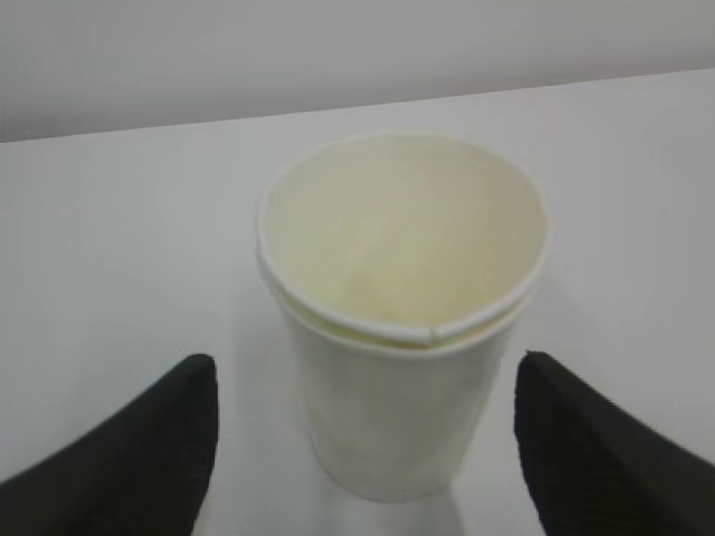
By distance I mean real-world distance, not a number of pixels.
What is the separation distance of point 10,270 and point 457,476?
206 mm

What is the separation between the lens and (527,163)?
12.22 inches

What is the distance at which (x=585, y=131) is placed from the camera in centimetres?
33.8

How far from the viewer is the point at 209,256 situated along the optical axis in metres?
0.25

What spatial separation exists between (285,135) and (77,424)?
206 millimetres

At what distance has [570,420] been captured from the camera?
0.290ft

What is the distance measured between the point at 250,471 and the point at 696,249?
21.4 centimetres

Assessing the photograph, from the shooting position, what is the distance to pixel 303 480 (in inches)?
6.63

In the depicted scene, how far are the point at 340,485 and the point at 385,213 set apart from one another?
8.3 cm

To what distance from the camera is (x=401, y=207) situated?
0.16 m

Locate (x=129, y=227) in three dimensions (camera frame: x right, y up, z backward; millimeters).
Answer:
(-111, 11, -267)

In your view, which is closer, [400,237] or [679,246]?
[400,237]

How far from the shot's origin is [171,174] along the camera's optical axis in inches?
11.98

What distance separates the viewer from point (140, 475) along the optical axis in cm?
7.8

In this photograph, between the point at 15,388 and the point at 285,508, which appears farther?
the point at 15,388

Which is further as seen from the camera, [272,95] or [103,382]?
[272,95]

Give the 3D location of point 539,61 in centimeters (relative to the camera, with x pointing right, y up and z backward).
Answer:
(13.2, 13.7, -40.3)

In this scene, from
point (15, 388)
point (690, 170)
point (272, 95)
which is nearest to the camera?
point (15, 388)

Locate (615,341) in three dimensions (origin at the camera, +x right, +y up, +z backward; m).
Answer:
(0.097, -0.035, -0.210)

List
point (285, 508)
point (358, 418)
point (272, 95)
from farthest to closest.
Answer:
point (272, 95) > point (285, 508) > point (358, 418)

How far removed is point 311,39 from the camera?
35.5 centimetres

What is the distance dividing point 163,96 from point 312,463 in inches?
10.82

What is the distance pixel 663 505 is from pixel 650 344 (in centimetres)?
16.0
